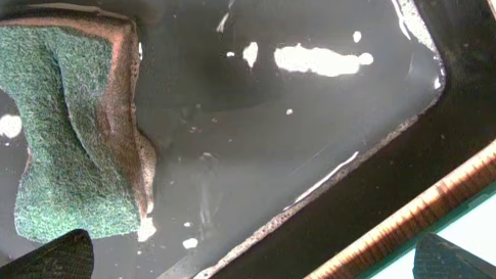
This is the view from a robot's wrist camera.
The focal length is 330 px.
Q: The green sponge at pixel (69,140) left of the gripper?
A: yes
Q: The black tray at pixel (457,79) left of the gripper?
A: no
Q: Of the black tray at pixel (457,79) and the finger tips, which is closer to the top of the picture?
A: The black tray at pixel (457,79) is closer to the top edge than the finger tips.
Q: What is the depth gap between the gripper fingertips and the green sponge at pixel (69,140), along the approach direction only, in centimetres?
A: Around 5 centimetres to go.
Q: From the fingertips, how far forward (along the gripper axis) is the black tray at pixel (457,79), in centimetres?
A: 9 centimetres in the pointing direction.
